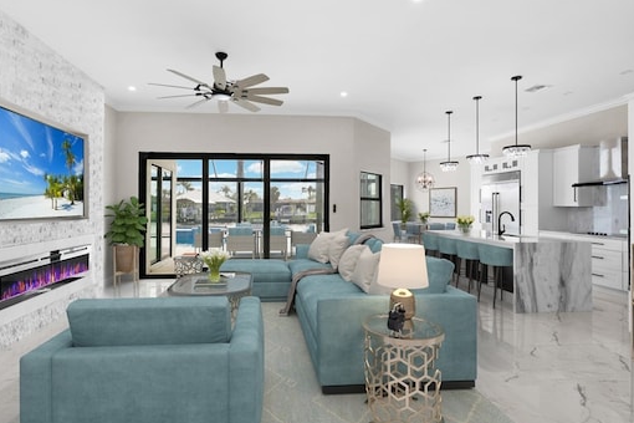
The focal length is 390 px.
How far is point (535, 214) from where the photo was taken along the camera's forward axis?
7449 mm

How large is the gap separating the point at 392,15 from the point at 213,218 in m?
4.75

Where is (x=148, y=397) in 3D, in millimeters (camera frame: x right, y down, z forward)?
(-775, 853, 1756)

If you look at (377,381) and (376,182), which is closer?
(377,381)

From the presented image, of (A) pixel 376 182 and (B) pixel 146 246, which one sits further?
(A) pixel 376 182

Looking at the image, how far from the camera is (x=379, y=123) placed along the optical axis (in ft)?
27.0

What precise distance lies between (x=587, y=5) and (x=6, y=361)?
582cm

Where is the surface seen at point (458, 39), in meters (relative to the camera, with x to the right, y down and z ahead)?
(1.45, -1.78, 4.15)

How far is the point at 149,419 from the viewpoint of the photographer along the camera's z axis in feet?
5.81

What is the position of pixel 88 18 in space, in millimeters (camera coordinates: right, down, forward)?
(-2168, -1835, 3574)

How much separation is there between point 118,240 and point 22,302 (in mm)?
2393

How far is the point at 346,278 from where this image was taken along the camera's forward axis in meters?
4.07

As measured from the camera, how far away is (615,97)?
6417 mm

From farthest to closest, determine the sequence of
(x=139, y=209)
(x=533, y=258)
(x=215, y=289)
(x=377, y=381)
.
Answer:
1. (x=139, y=209)
2. (x=533, y=258)
3. (x=215, y=289)
4. (x=377, y=381)

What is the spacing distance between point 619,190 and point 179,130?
7.44m

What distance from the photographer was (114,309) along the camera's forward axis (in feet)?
5.96

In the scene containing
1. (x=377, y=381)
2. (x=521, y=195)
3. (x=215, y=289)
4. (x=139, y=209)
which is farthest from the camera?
(x=521, y=195)

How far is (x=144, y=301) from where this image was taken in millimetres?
1890

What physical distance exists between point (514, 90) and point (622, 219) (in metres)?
2.87

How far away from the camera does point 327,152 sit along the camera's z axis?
7.27m

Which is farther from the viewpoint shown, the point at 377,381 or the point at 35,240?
the point at 35,240

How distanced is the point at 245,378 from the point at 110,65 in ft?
14.9

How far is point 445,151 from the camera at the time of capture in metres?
12.0
